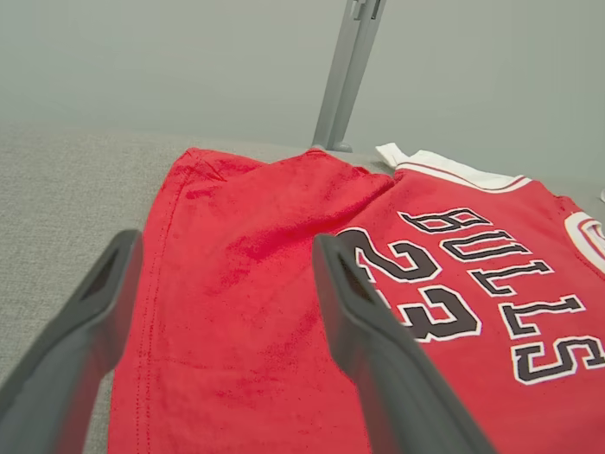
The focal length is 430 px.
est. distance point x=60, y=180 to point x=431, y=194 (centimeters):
30.6
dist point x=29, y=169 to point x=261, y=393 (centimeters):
26.5
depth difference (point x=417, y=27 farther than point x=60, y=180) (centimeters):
43.4
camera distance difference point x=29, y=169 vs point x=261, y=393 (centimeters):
11.3
